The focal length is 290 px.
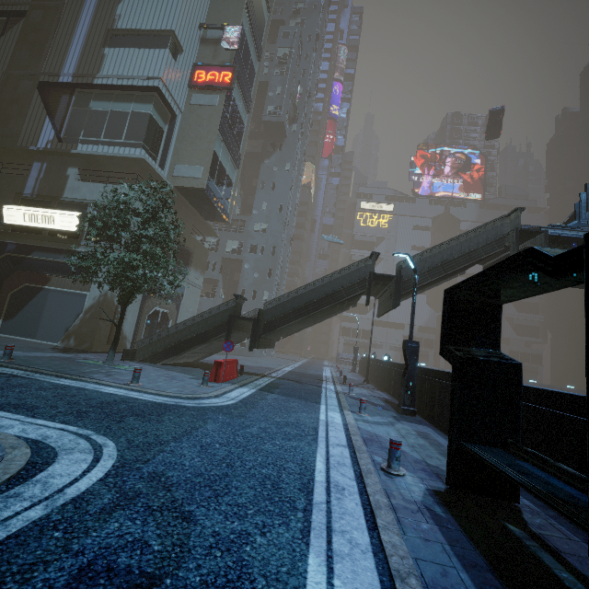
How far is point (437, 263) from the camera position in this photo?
48.9ft

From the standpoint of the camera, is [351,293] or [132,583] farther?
[351,293]

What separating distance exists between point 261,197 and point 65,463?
38707mm

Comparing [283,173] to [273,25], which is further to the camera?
[273,25]

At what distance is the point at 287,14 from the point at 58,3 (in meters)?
34.4

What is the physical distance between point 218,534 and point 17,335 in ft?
68.5

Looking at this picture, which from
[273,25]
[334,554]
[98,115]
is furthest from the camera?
[273,25]

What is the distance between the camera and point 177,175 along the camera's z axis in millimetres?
21391

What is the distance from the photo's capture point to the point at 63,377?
31.1 feet

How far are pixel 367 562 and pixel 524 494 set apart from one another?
4.43m

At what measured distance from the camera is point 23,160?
20.6 metres

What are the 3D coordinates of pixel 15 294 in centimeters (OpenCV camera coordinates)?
(-1686, -3, 1778)

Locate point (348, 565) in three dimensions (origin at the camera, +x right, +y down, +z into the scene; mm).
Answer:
(549, 2763, 3002)

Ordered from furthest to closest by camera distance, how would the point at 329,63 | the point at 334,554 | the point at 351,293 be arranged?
the point at 329,63
the point at 351,293
the point at 334,554

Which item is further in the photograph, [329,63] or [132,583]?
[329,63]

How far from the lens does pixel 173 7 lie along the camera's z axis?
67.2 feet

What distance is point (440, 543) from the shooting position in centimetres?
362

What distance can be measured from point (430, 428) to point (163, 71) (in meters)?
25.5

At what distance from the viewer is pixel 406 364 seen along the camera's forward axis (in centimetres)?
1278

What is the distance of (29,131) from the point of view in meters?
19.8

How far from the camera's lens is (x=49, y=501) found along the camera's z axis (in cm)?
329

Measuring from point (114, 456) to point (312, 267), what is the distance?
71251 millimetres

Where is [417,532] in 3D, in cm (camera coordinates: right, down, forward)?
(158, 306, 378)
